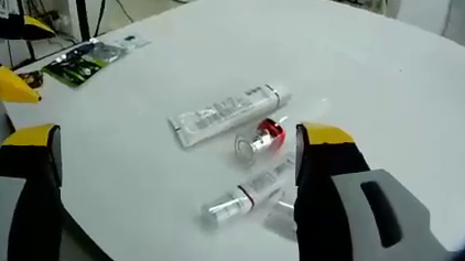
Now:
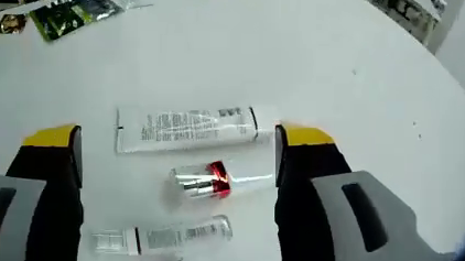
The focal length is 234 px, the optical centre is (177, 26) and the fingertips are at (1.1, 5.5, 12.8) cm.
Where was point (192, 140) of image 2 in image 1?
[237, 116]
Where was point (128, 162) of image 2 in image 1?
[197, 150]
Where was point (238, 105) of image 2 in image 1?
[257, 85]
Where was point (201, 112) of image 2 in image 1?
[233, 97]
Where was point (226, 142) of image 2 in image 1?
[261, 111]
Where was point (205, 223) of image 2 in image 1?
[282, 160]
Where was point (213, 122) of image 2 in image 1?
[247, 100]
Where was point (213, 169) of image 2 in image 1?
[265, 123]
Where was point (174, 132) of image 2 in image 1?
[222, 115]
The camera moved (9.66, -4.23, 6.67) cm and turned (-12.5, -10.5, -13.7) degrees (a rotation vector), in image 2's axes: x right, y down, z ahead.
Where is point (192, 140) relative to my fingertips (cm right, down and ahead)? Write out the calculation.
Match in image 1: (237, 116)
Lens distortion: large, but it mostly cancels out here
Corrected for the turn = (237, 116) rotated by (12.5, 10.5, 13.7) degrees = (262, 81)
Disparity in x = 262 - 192 = 70 px
Pixels from centre = 262 - 177 = 85 px
Depth = (focal length * move right - pixels from centre * move ahead) / disparity = (234 * 9.66 - 85 * 6.67) / 70 = (2260.44 - 566.95) / 70 = 1693.49 / 70 = 24.2 cm
Right of the camera ~ 1.7 cm
Down from the camera ~ 12.9 cm
Offset = (right, down, depth) - fingertips = (1.7, 12.9, 24.2) - (1.1, 5.5, 12.8) = (0.6, 7.4, 11.4) cm
Is that point where the fingertips would close? no
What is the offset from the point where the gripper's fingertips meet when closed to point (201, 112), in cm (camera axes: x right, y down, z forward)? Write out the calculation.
Match in image 1: (233, 97)
Lens distortion: small
Corrected for the turn = (233, 97) rotated by (12.5, 10.5, 13.7) degrees = (264, 63)
Disparity in x = 264 - 201 = 63 px
Pixels from centre = 264 - 177 = 87 px
Depth = (focal length * move right - pixels from centre * move ahead) / disparity = (234 * 9.66 - 87 * 6.67) / 63 = (2260.44 - 580.29) / 63 = 1680.15 / 63 = 26.7 cm
Right of the camera ~ 2.9 cm
Down from the camera ~ 10.4 cm
Offset = (right, down, depth) - fingertips = (2.9, 10.4, 26.7) - (1.1, 5.5, 12.8) = (1.8, 4.9, 13.9) cm
Is that point where the fingertips would close? no
